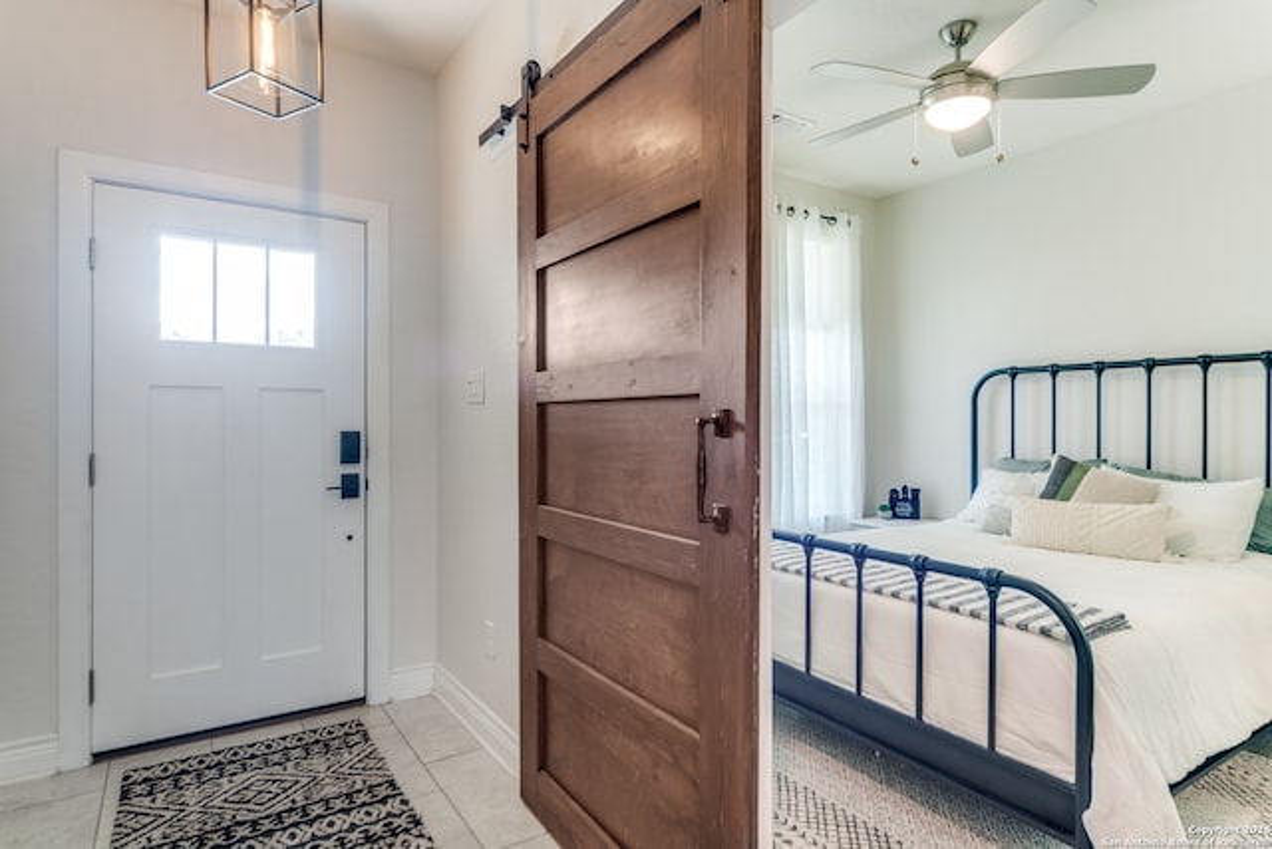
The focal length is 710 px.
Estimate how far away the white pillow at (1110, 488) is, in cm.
305.1
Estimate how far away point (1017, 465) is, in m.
3.807
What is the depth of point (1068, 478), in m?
3.355
